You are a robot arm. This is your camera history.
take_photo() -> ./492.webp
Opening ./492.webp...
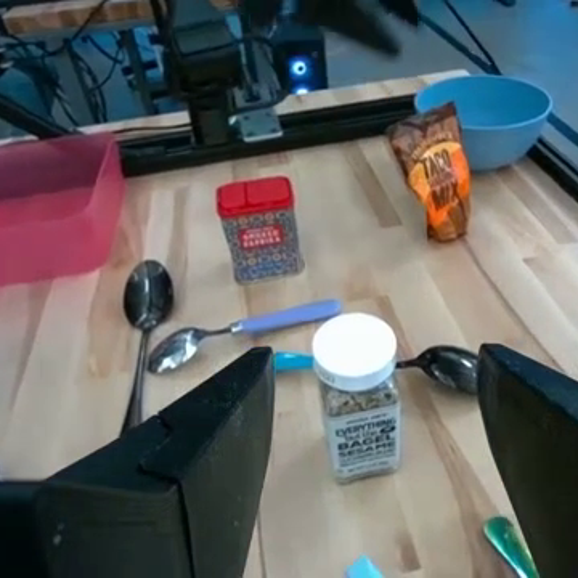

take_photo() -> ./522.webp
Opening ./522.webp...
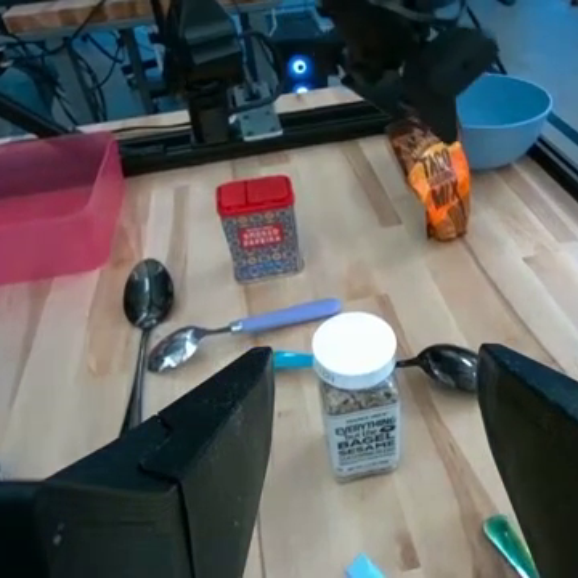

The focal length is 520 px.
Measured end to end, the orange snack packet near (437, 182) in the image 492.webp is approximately 122 mm.
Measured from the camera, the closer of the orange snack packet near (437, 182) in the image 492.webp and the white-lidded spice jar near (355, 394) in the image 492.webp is the white-lidded spice jar.
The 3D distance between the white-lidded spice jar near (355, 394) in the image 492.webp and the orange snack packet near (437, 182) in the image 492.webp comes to 270 mm.
